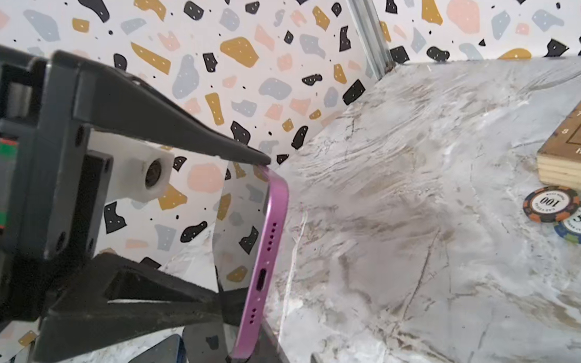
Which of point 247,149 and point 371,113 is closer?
point 247,149

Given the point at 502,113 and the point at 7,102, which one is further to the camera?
the point at 502,113

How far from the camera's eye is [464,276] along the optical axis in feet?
0.850

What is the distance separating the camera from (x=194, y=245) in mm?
531

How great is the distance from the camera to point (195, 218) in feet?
2.065

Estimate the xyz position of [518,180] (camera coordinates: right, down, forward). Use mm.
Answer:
(210, -1, 301)

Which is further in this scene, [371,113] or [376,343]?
[371,113]

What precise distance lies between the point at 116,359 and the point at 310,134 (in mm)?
455

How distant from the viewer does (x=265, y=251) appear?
136 millimetres

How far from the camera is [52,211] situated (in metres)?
0.139

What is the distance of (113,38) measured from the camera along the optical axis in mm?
540

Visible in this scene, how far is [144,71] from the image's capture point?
56.3cm

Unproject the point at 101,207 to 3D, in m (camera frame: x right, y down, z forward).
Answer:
(-0.096, 0.013, 0.196)

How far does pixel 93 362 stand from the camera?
0.436 meters

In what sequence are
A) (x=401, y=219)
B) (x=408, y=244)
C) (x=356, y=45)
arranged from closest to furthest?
(x=408, y=244) < (x=401, y=219) < (x=356, y=45)

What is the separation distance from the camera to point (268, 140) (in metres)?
0.662

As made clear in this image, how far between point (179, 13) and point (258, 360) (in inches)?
18.97

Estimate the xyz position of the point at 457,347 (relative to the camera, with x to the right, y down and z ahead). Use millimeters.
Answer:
(114, 105, 223)

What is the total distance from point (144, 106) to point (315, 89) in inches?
22.34

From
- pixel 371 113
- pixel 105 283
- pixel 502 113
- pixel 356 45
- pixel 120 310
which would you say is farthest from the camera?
pixel 356 45

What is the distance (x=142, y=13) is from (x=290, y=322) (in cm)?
46.2

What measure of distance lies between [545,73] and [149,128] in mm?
457

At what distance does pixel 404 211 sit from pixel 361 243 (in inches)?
2.12
